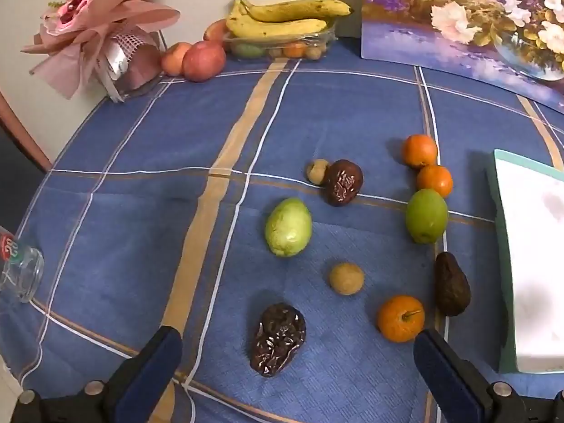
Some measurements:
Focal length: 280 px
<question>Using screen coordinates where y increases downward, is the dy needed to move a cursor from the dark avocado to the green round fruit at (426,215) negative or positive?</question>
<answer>Negative.</answer>
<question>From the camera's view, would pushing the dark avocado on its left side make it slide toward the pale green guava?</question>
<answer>No.</answer>
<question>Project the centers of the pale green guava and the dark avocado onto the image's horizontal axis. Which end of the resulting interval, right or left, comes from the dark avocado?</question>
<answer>Right.</answer>
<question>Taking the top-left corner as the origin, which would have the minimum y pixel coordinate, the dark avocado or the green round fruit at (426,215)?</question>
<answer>The green round fruit.</answer>
